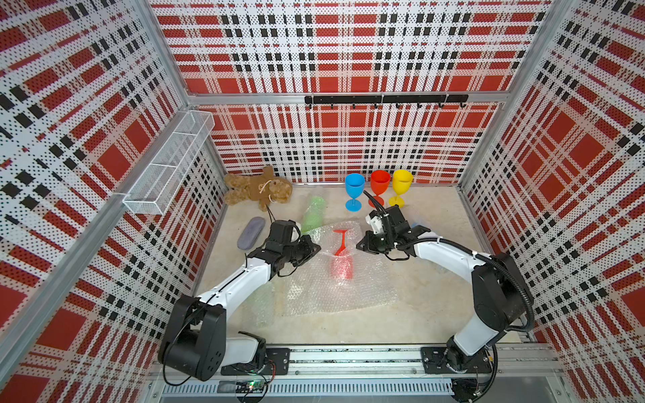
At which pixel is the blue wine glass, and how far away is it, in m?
(353, 205), 1.146 m
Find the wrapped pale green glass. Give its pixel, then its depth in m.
(262, 303), 0.787 m
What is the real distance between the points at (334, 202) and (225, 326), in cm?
79.0
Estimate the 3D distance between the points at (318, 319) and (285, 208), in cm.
51.7
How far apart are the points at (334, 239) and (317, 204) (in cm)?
22.9
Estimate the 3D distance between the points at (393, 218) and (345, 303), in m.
0.36
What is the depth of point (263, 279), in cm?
59.4
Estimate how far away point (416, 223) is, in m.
0.99
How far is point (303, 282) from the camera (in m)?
0.87
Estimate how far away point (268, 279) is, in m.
0.61
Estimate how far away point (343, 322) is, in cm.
82.6
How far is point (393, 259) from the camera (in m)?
0.76
